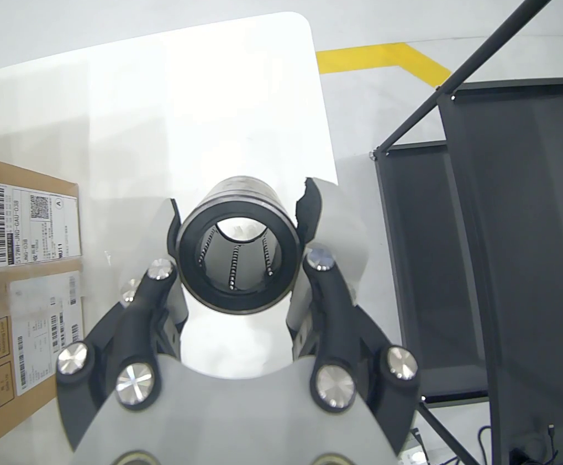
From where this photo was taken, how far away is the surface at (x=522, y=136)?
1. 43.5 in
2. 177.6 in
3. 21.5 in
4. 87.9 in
3.
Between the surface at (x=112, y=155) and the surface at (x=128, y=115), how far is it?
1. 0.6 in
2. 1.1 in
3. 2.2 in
3.
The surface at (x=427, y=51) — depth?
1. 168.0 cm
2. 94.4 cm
2.
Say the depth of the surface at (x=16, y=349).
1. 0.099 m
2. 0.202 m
2.
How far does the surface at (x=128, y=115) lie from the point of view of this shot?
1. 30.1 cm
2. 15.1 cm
1.
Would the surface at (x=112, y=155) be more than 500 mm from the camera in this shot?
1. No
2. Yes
1.
